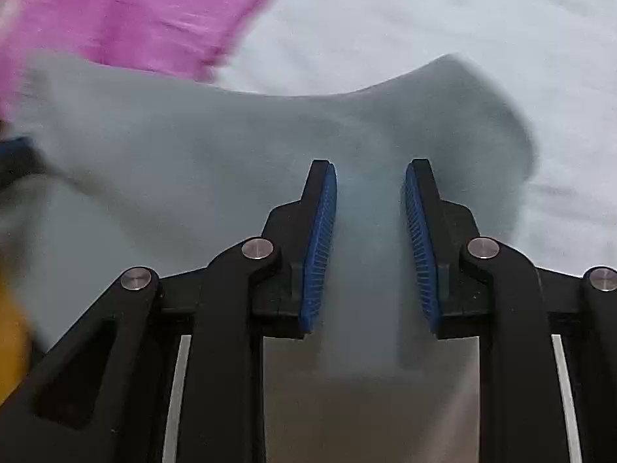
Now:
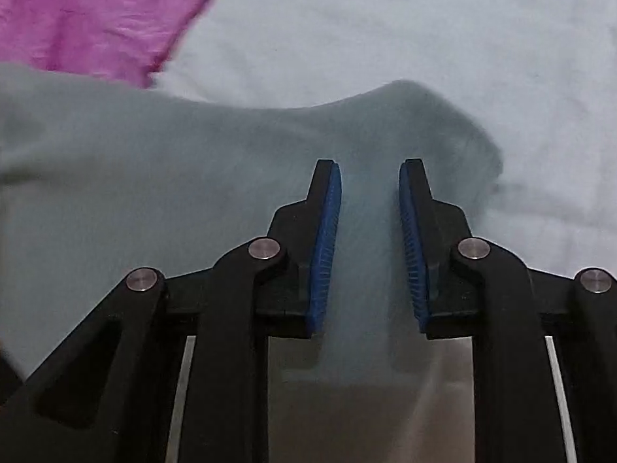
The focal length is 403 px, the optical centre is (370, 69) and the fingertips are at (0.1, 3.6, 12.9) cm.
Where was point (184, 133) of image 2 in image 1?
[226, 122]
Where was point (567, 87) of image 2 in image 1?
[616, 97]
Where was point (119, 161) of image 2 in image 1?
[158, 149]
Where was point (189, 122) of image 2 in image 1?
[232, 111]
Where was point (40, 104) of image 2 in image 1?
[82, 91]
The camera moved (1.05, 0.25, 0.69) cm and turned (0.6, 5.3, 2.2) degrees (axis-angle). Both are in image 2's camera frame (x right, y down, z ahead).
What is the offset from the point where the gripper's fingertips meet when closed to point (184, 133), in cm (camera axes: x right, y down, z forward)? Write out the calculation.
Match in image 1: (226, 122)
Lens distortion: too large to triangulate
Depth by eye ≈ 15.1 cm
Right of the camera ≈ -7.6 cm
Down from the camera ≈ 2.6 cm
From the fingertips = (right, down, depth) − fingertips = (-7.6, 2.6, 15.1) − (0.1, 3.6, 12.9) = (-7.7, -1.0, 2.2) cm
Would the fingertips close on that exact spot? no
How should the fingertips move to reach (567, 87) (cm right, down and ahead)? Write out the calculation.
Match in image 1: (616, 97)
Lens distortion: too large to triangulate
Depth by eye ≈ 15.5 cm
Right of the camera ≈ 8.3 cm
Down from the camera ≈ 0.7 cm
From the fingertips = (right, down, depth) − fingertips = (8.3, 0.7, 15.5) − (0.1, 3.6, 12.9) = (8.2, -2.9, 2.6) cm
Would the fingertips close on that exact spot? no
